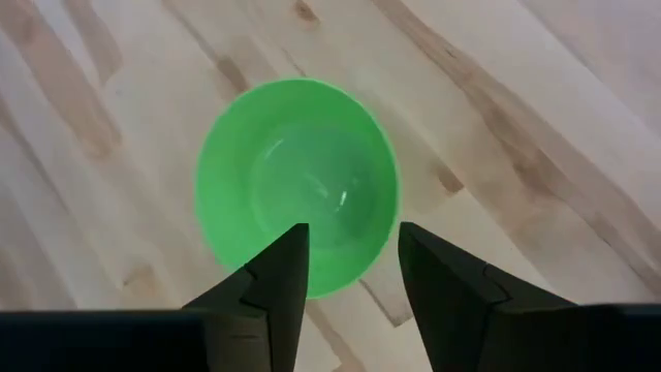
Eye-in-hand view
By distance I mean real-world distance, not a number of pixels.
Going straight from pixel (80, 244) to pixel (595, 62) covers 0.391 meters.
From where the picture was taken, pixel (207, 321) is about 0.035 meters away.
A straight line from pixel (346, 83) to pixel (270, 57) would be 0.059 meters long.
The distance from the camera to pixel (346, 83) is 0.218 meters.
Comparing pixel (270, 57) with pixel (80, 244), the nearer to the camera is pixel (270, 57).
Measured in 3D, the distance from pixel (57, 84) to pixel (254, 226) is 0.231 meters.
